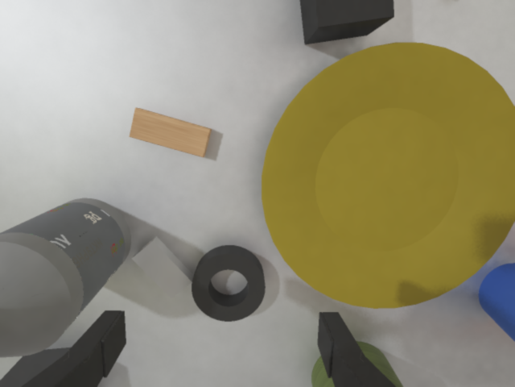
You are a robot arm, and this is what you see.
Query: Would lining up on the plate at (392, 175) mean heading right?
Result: Yes.
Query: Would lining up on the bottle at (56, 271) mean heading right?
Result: No.
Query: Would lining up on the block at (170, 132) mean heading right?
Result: No.
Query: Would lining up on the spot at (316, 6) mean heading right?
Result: Yes.
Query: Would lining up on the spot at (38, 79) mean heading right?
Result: No.
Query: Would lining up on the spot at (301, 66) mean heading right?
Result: Yes.
